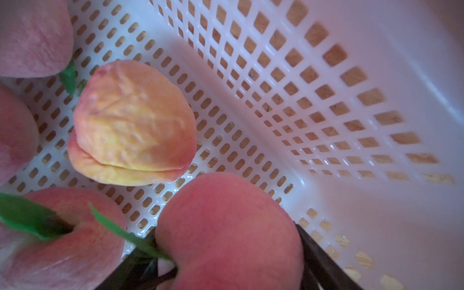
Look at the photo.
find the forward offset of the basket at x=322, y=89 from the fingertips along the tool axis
Approx. 1.8 centimetres.
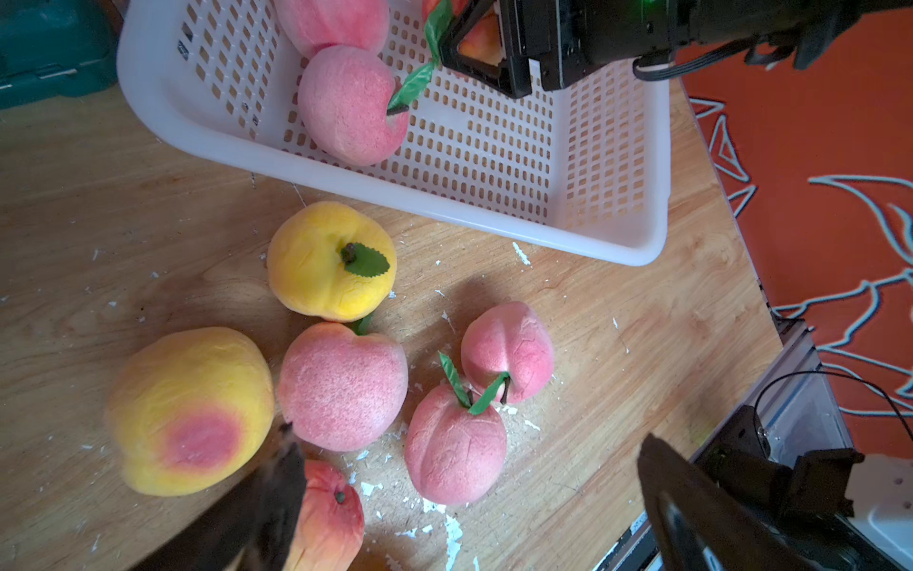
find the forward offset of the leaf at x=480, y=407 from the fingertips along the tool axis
Approx. 9.7 centimetres.
